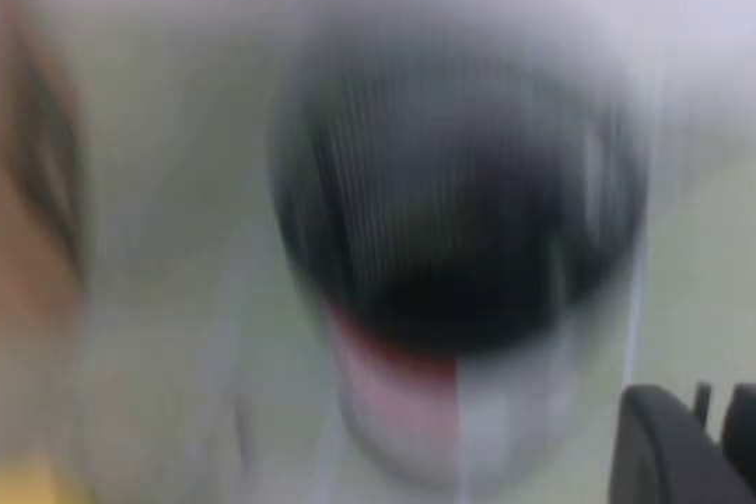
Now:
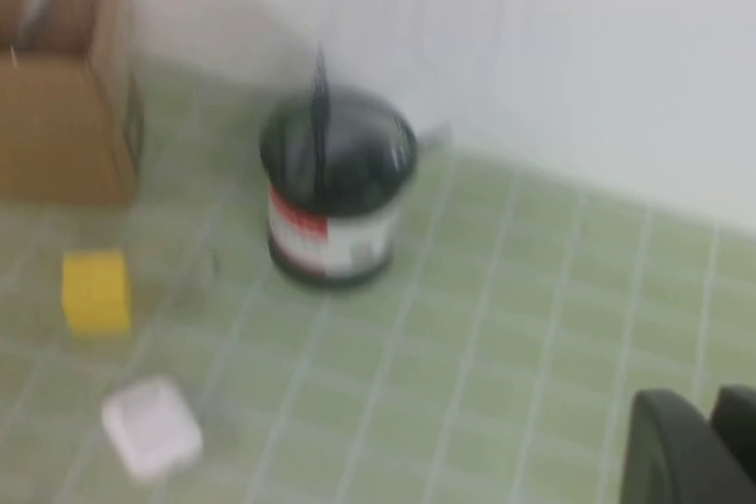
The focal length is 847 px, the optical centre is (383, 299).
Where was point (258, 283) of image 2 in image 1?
[326, 464]
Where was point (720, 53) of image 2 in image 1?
out of view
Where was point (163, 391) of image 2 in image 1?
out of view
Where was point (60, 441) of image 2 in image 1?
out of view
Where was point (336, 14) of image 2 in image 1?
out of view
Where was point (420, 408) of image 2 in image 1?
out of view
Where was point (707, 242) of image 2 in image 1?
out of view
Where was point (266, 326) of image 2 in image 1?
out of view
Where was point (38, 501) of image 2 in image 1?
out of view
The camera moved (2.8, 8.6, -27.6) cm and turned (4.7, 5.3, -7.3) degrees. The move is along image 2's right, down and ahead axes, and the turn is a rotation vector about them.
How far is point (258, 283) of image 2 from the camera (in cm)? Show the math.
Same point in image 1: (326, 464)
Lens distortion: small
Without the rotation = (326, 464) rotated by (-4.7, -5.3, 7.3) degrees = (219, 526)
Shift in y = 526 − 283 = 243 px
Pixels from centre = 526 − 299 = 227 px
Depth = (focal length × move down − pixels from centre × move ahead) ÷ shift = (847 × 8.6 − 227 × (-27.6)) ÷ 243 = (7284.2 − (-6265.2)) ÷ 243 = 13549.4 ÷ 243 = 55.8 cm
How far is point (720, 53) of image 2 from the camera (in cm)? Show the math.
Same point in image 1: out of view, so can't triangulate
Depth ≈ 51.3 cm
